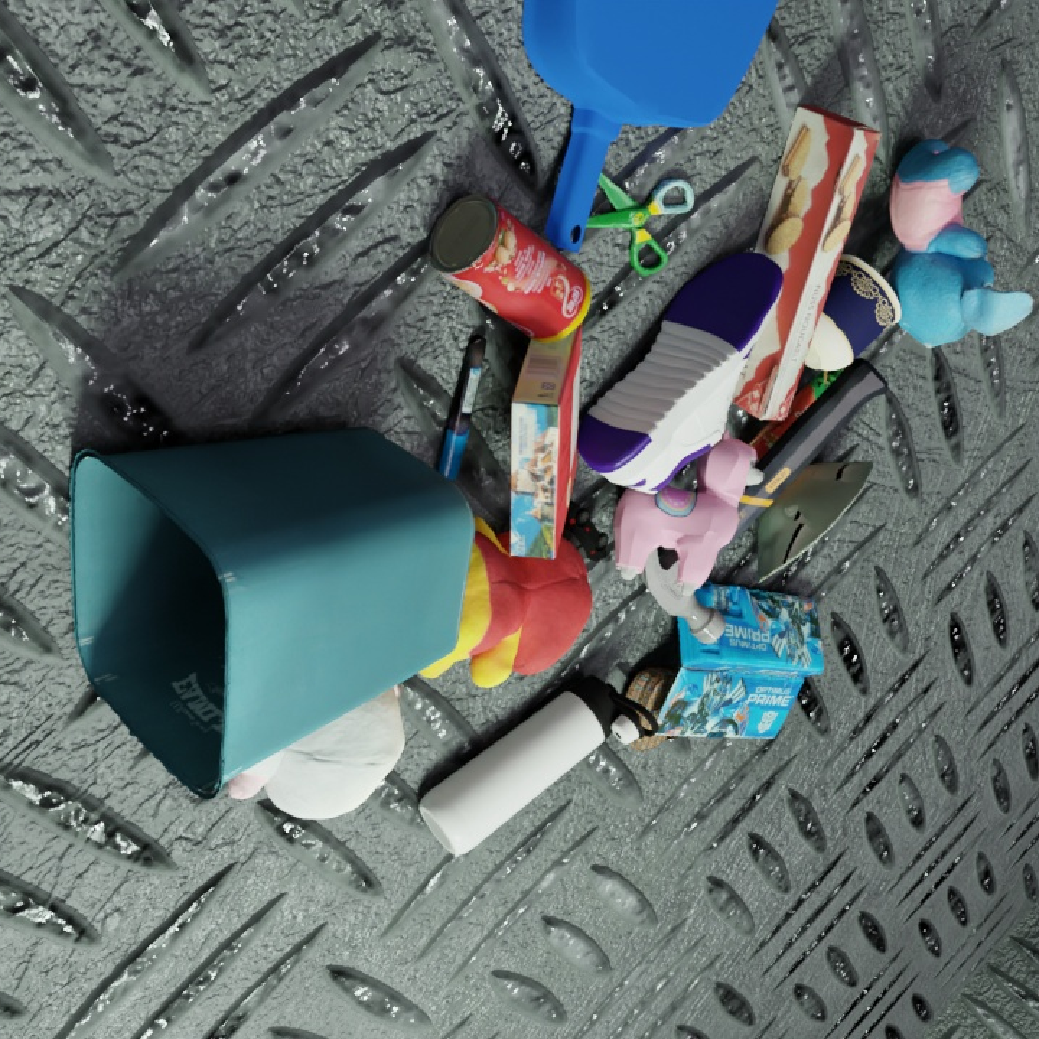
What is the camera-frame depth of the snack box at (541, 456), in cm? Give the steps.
Opposite edges: (548, 339), (538, 558)
Real size across the view ≈ 17.6 cm
Apparent size = √((548 − 538)² + (558 − 339)²) = 219 px
Focal length ≈ 1320 px
Distance from the camera = focal length × real size ÷ apparent size = 1320 × 17.6 ÷ 219 = 106.1 cm
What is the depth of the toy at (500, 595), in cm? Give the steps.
Opposite edges: (482, 519), (425, 678)
Real size across the view ≈ 14.2 cm
Apparent size = √((482 − 425)² + (678 − 519)²) = 169 px
Distance from the camera = focal length × real size ÷ apparent size = 1320 × 14.2 ÷ 169 = 110.9 cm
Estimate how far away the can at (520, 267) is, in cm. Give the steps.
Opposite edges: (439, 216), (580, 323)
Real size across the view ≈ 13.4 cm
Apparent size = √((580 − 439)² + (323 − 216)²) = 177 px
Distance from the camera = focal length × real size ÷ apparent size = 1320 × 13.4 ÷ 177 = 99.9 cm
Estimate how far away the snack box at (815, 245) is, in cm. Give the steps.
Opposite edges: (841, 116), (748, 413)
Real size across the view ≈ 28.2 cm
Apparent size = √((841 − 748)² + (413 − 116)²) = 311 px
Distance from the camera = focal length × real size ÷ apparent size = 1320 × 28.2 ÷ 311 = 119.7 cm
